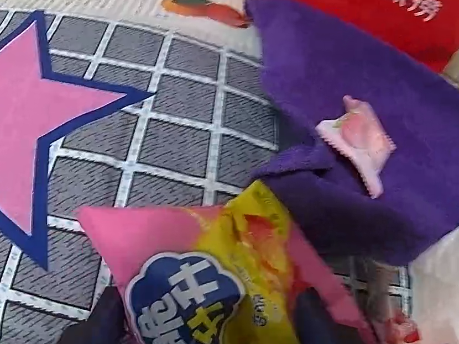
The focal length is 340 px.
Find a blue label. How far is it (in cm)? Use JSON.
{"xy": [183, 297], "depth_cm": 10.0}
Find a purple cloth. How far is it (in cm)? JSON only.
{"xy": [318, 58], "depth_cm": 24.6}
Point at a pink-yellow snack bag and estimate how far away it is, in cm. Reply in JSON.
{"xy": [208, 282], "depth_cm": 10.2}
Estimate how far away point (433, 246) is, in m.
0.166
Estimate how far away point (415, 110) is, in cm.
27.6
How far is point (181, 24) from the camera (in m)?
0.252
